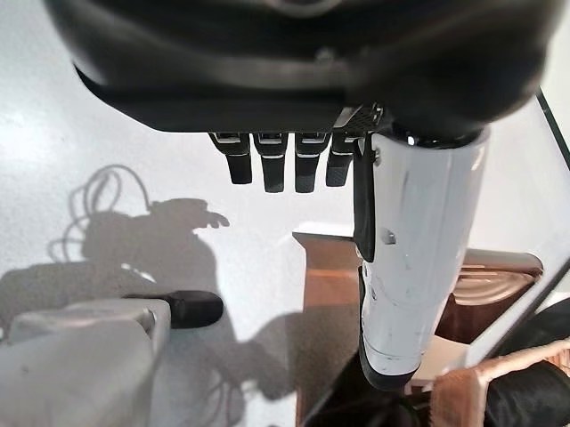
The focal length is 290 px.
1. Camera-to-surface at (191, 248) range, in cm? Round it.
55cm.
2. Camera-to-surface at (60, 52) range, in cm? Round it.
50cm.
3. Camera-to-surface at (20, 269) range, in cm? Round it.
44cm.
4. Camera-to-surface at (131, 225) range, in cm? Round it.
51cm.
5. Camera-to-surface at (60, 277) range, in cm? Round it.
46cm.
